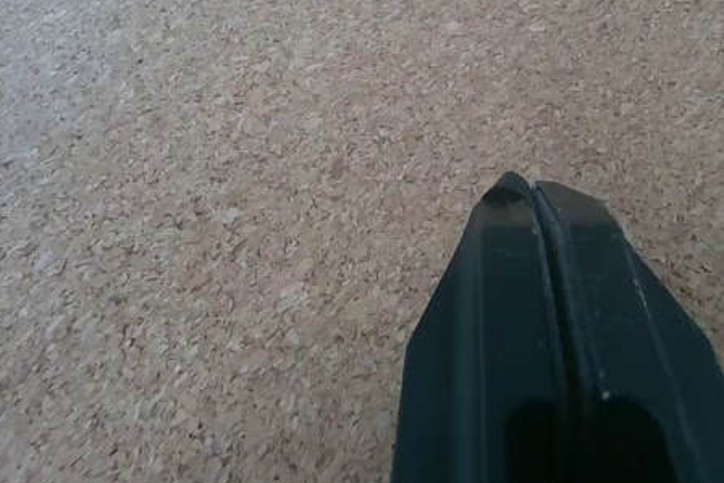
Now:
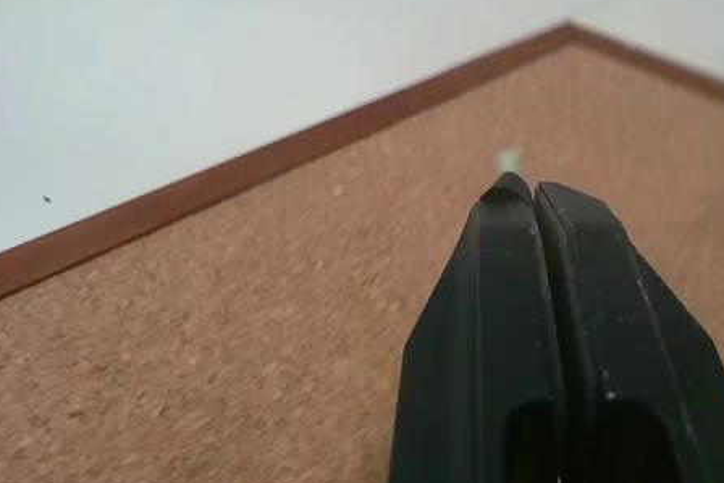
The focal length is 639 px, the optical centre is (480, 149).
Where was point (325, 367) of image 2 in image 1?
[98, 41]
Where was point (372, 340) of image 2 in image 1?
[144, 9]
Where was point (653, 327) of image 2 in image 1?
on the gripper
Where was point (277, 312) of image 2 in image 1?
[50, 17]
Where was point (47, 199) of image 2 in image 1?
out of view
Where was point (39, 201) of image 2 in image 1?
out of view
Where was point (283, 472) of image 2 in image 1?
[62, 121]
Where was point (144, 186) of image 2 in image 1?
out of view
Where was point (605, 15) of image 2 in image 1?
out of view
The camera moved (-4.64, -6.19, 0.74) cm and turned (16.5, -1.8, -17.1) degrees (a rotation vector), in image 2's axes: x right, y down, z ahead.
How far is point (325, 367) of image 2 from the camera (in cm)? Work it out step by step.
Same point in image 1: (98, 41)
Lens distortion: small
Corrected for the turn = (98, 41) rotated by (-16.5, 1.8, 17.1) degrees = (155, 124)
Disparity in y = 124 - 367 = -243 px
Pixels from centre = 124 - 149 = -25 px
Depth = (focal length · move down - pixels from centre · move ahead) / disparity = (639 · (-6.19) - (-25) · 0.74) / (-243) = (-3955.41 - (-18.5)) / (-243) = -3936.91 / (-243) = 16.2 cm
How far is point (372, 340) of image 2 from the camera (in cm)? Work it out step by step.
Same point in image 1: (144, 9)
Lens distortion: small
Corrected for the turn = (144, 9) rotated by (-16.5, 1.8, 17.1) degrees = (208, 109)
Disparity in y = 109 - 340 = -231 px
Pixels from centre = 109 - 149 = -40 px
Depth = (focal length · move down - pixels from centre · move ahead) / disparity = (639 · (-6.19) - (-40) · 0.74) / (-231) = (-3955.41 - (-29.6)) / (-231) = -3925.81 / (-231) = 17.0 cm
